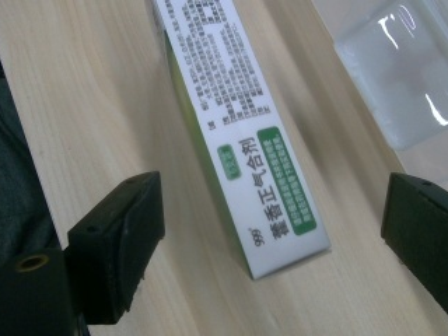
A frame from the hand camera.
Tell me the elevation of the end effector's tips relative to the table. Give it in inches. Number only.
3.1
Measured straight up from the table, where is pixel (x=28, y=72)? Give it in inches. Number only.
0.0
